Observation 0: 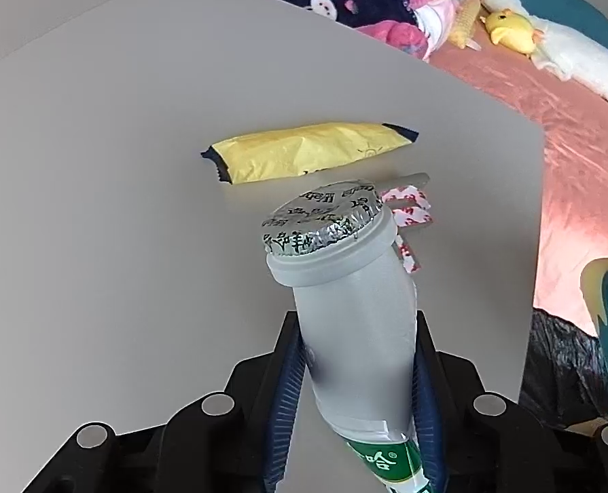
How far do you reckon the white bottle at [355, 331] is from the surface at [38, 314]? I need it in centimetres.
18.0
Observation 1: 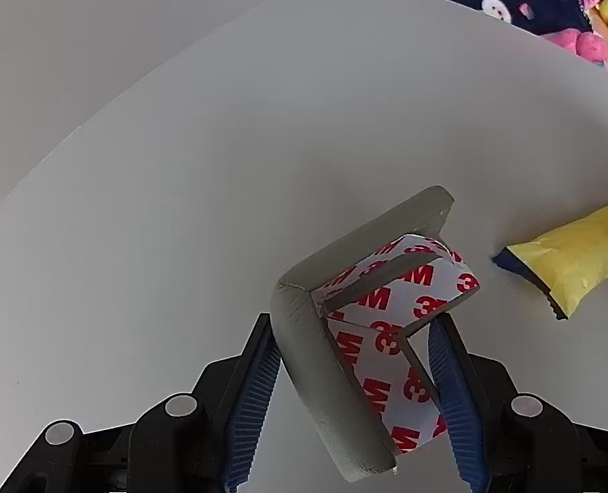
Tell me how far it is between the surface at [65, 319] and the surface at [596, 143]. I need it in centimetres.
33.1
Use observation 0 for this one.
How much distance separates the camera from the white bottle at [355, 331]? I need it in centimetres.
9.9
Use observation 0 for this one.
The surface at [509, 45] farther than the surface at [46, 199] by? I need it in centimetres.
97.2
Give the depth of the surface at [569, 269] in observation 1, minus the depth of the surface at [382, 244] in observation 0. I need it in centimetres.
5.5
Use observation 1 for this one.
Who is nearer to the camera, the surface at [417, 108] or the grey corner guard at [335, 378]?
grey corner guard at [335, 378]
